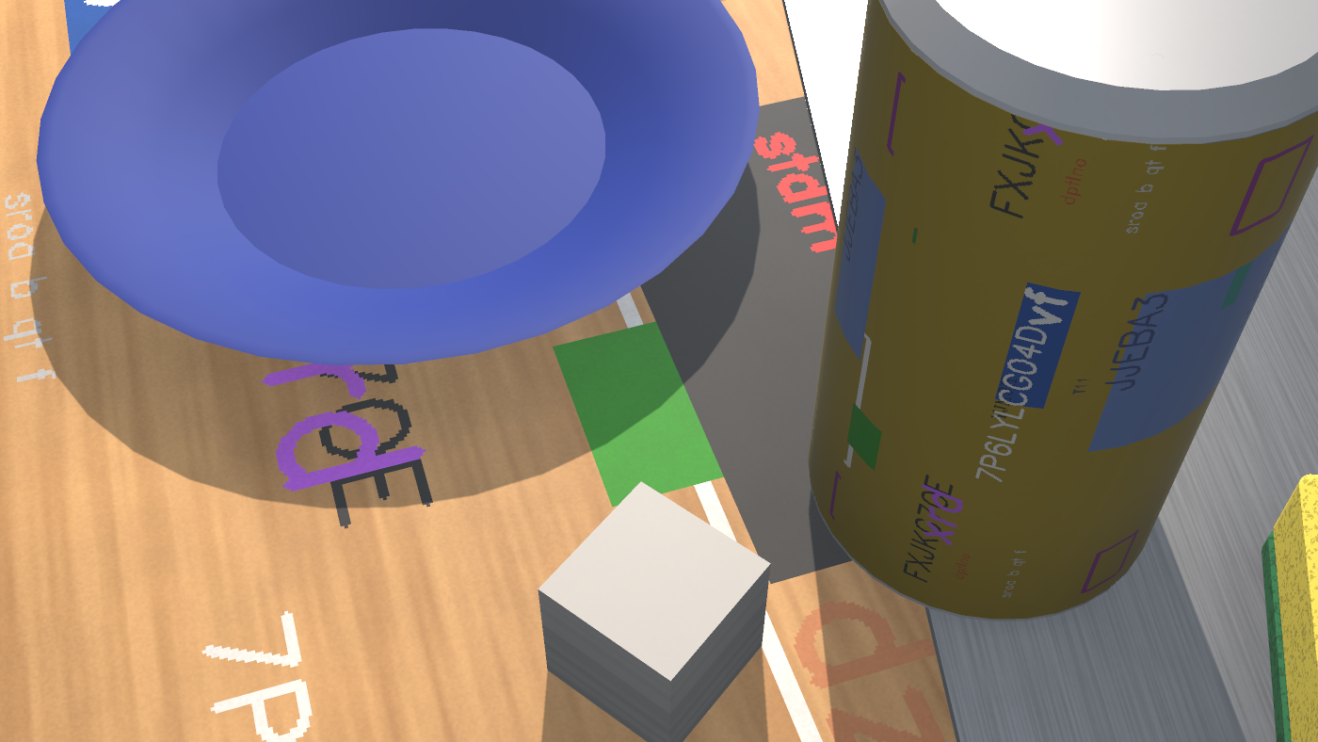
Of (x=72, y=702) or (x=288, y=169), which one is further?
(x=288, y=169)

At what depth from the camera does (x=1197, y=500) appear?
0.947ft

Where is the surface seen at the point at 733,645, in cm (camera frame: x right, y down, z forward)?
(1.3, 4.7, 25.6)

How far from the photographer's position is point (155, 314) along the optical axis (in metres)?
0.30

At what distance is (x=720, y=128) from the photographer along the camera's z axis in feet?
1.10

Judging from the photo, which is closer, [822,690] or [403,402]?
[822,690]

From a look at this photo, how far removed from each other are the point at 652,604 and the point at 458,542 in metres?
0.06

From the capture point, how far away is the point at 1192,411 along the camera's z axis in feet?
0.77

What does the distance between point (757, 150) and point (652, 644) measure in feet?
0.51

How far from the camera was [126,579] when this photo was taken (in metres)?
0.28

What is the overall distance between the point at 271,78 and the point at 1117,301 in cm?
23.8

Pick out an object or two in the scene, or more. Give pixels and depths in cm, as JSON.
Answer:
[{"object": "plate", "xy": [392, 164], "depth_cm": 34.8}]

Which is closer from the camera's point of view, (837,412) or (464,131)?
(837,412)

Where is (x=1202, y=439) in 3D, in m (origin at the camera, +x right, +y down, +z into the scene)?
(0.109, 0.014, 0.298)

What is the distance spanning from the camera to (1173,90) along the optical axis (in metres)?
0.18

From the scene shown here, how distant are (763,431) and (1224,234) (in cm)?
12.4

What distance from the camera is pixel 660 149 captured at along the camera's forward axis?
341 mm

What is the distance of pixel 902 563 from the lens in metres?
0.26
